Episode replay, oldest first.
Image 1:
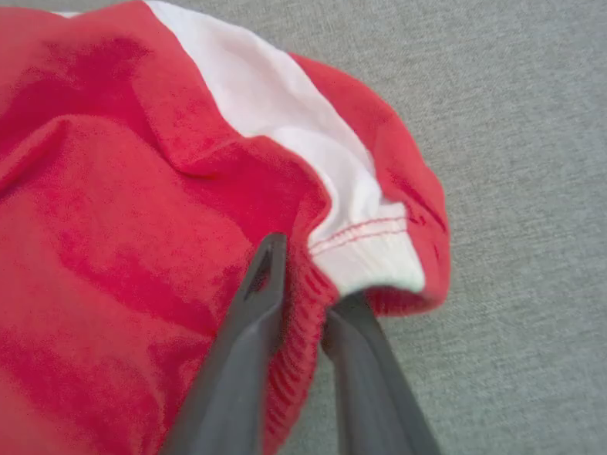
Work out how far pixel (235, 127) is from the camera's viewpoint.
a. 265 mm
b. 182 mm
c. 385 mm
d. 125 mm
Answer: d
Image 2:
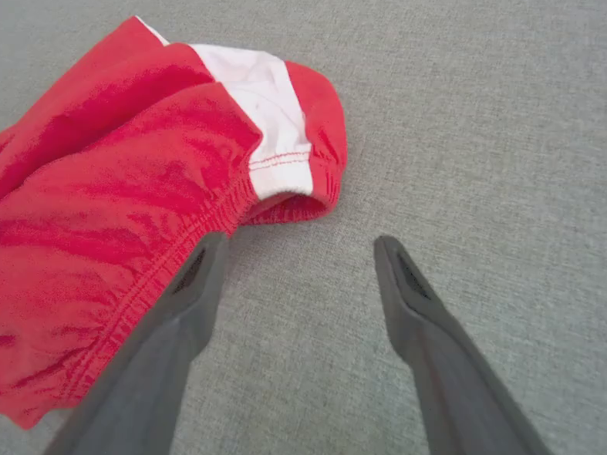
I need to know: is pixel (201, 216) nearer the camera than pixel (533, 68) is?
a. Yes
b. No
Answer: a
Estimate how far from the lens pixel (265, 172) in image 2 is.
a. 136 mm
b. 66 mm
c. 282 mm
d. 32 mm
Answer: a
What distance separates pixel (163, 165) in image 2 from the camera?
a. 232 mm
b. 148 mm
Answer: b
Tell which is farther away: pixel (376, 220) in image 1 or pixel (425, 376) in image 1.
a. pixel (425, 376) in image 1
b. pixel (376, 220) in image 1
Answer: a
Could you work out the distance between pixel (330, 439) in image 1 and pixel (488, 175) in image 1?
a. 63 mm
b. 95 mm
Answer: b
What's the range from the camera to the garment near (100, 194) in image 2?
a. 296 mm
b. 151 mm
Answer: b
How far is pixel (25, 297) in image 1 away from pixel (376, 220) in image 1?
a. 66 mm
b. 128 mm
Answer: b
